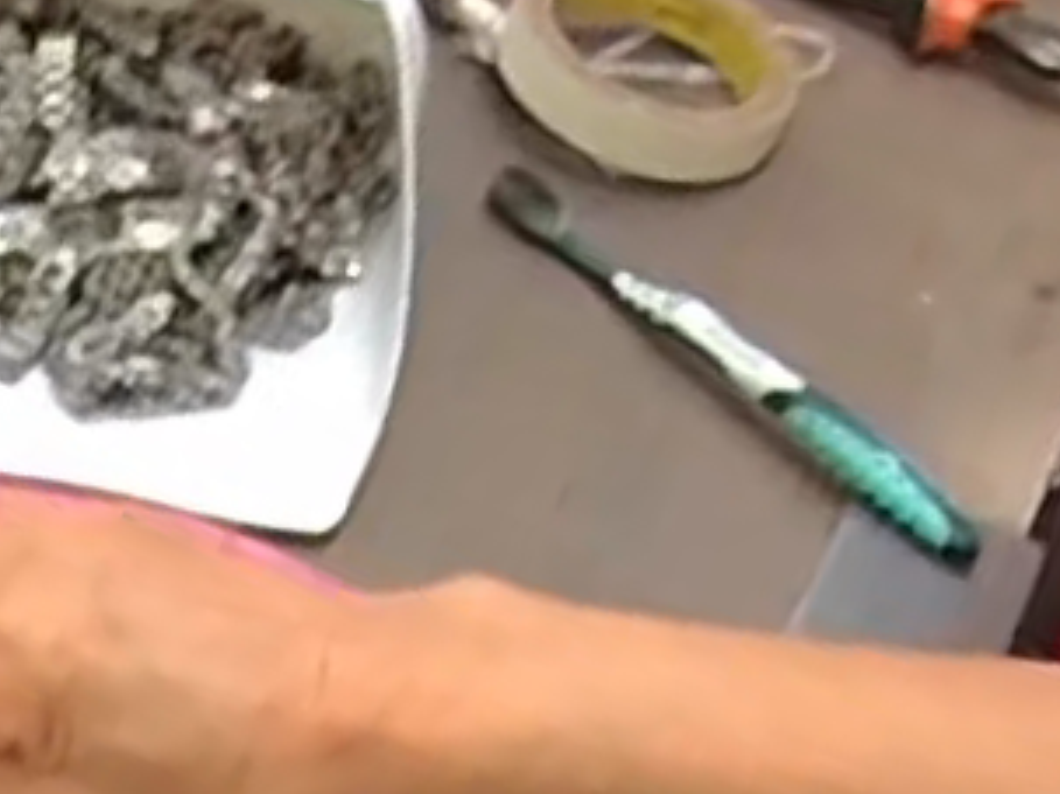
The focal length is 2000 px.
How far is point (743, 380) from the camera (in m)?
0.568
